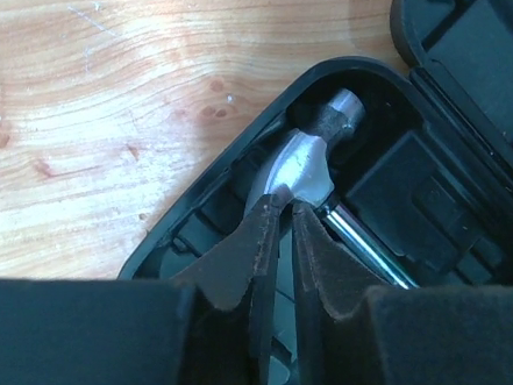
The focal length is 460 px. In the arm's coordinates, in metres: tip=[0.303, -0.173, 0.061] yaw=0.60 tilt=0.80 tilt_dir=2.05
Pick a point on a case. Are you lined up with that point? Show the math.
Case: at (496, 164)
Where the gripper would land if it went straight down: (270, 187)
Gap right in the image ≈ 0.086 m
Gap up in the image ≈ 0.014 m
Image right, in the arm's axes = (cos(yaw), sin(yaw)) = (cos(0.60), sin(0.60)) = (0.825, 0.565)
Image up, in the arm's axes = (-sin(yaw), cos(yaw)) = (-0.565, 0.825)
Move = gap right × image right + gap up × image up = 0.086 × (0.825, 0.565) + 0.014 × (-0.565, 0.825) = (0.063, 0.060) m
Target = tip + move = (0.303, -0.173) + (0.063, 0.060) = (0.366, -0.113) m
Length of the move = √(0.063² + 0.060²) = 0.087 m
Lined up (within 0.02 m)? 0.087 ≥ 0.02, so no
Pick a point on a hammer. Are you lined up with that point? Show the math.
Hammer: at (294, 173)
Where the gripper would land if it went straight down: (270, 187)
Gap right in the image ≈ 0.006 m
Gap up in the image ≈ 0.010 m
Image right, in the arm's axes = (cos(yaw), sin(yaw)) = (cos(0.60), sin(0.60)) = (0.825, 0.565)
Image up, in the arm's axes = (-sin(yaw), cos(yaw)) = (-0.565, 0.825)
Move = gap right × image right + gap up × image up = 0.006 × (0.825, 0.565) + 0.010 × (-0.565, 0.825) = (-0.001, 0.012) m
Target = tip + move = (0.303, -0.173) + (-0.001, 0.012) = (0.302, -0.161) m
Length of the move = √((-0.001)² + 0.012²) = 0.012 m
Lined up (within 0.02 m)? 0.012 < 0.02, so yes
